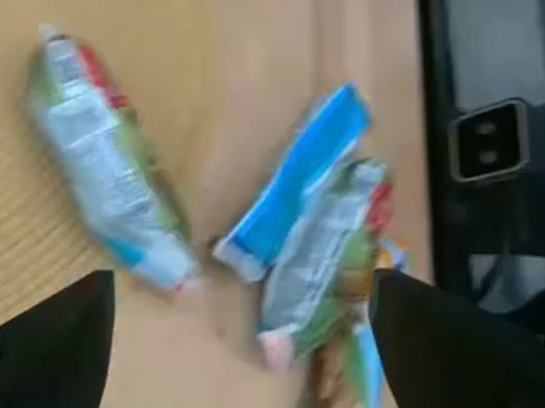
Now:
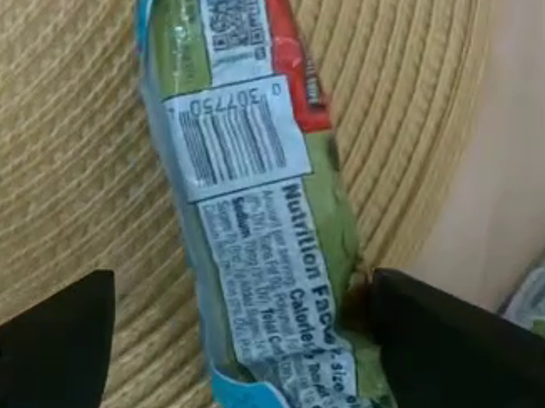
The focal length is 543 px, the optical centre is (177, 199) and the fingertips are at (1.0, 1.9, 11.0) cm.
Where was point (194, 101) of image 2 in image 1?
[60, 107]
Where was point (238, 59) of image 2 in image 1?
[74, 85]
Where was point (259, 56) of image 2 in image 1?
[83, 82]
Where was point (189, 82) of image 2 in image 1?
[56, 101]
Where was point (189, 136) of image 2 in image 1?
[58, 124]
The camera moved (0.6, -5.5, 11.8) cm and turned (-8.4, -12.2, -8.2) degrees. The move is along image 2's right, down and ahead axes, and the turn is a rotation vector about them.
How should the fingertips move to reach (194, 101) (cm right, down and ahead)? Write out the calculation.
Match in image 1: (60, 107)
Lens distortion: small
Corrected for the turn = (60, 107) rotated by (8.4, 12.2, 8.2) degrees = (195, 17)
Parallax in y = 17 − 101 = -84 px
Pixels from centre = 17 − 199 = -182 px
Depth = (focal length × move down − pixels from centre × move ahead) ÷ parallax = (543 × (-5.5) − (-182) × 11.8) ÷ (-84) = (-2986.5 − (-2147.6)) ÷ (-84) = -838.9 ÷ (-84) = 10.0 cm
Right of the camera = (x − centre x) × depth ÷ focal length = (194 − 177) × 10.0 ÷ 543 = 0.3 cm
Down from the camera = (y − centre y) × depth ÷ focal length = (101 − 199) × 10.0 ÷ 543 = -1.8 cm
Offset = (right, down, depth) − fingertips = (0.3, -1.8, 10.0) − (1.0, 1.9, 11.0) = (-0.7, -3.7, -1.0) cm
If I closed now, would that point be between the fingertips? no
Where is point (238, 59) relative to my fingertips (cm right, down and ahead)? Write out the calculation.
Match in image 1: (74, 85)
Lens distortion: small
Corrected for the turn = (74, 85) rotated by (8.4, 12.2, 8.2) degrees = (212, -5)
Parallax in y = -5 − 59 = -64 px
Pixels from centre = -5 − 199 = -204 px
Depth = (focal length × move down − pixels from centre × move ahead) ÷ parallax = (543 × (-5.5) − (-204) × 11.8) ÷ (-64) = (-2986.5 − (-2407.2)) ÷ (-64) = -579.3 ÷ (-64) = 9.1 cm
Right of the camera = (x − centre x) × depth ÷ focal length = (238 − 177) × 9.1 ÷ 543 = 1.0 cm
Down from the camera = (y − centre y) × depth ÷ focal length = (59 − 199) × 9.1 ÷ 543 = -2.3 cm
Offset = (right, down, depth) − fingertips = (1.0, -2.3, 9.1) − (1.0, 1.9, 11.0) = (0.0, -4.2, -1.9) cm
If I closed now, would that point be between the fingertips? no
